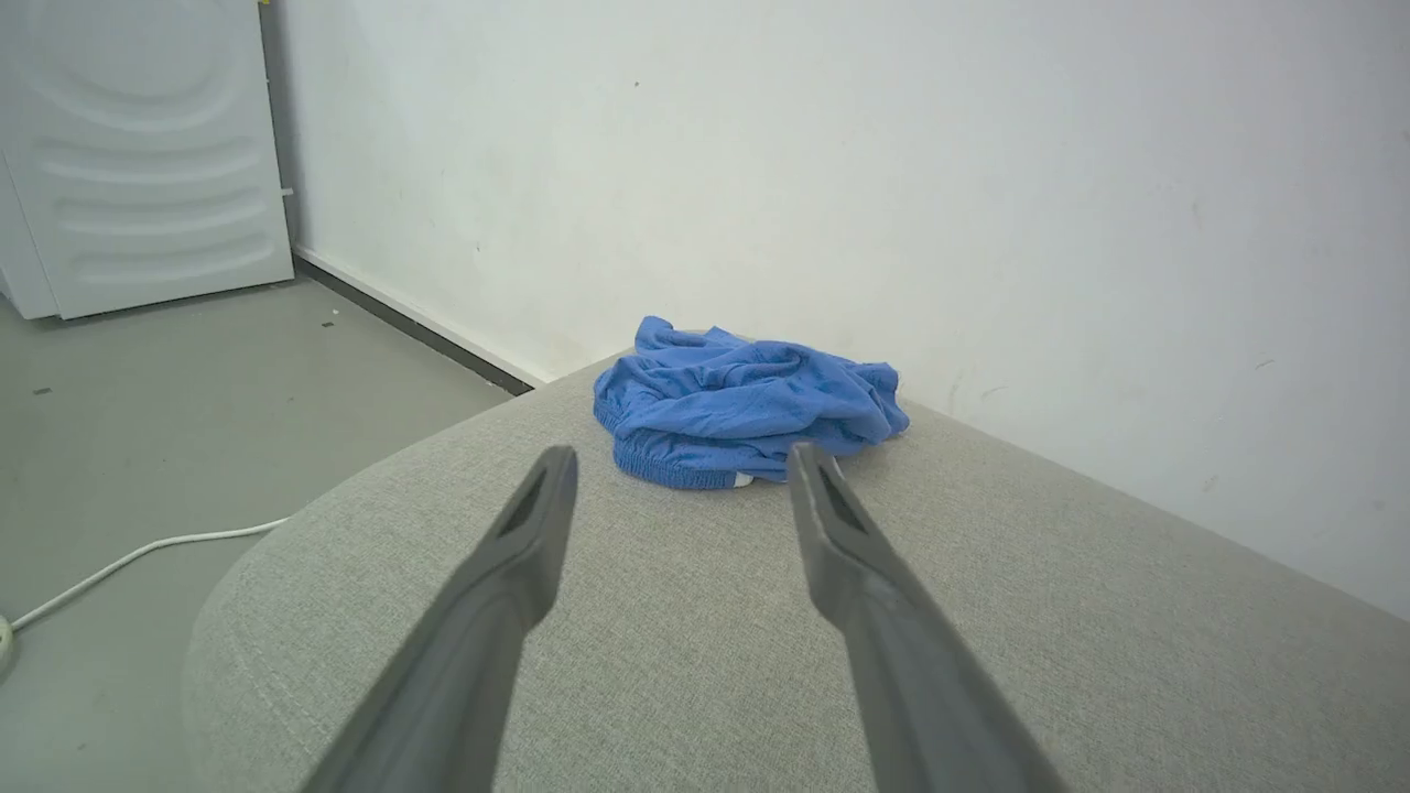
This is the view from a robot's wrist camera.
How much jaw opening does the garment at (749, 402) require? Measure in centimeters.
~9.6 centimeters

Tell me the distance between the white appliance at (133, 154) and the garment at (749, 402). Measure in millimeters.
~1409 millimeters

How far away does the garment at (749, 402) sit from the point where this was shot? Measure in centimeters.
~32.6 centimeters

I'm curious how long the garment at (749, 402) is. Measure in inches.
~7.7 inches

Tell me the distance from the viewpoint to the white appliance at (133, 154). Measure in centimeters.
~100.6 centimeters

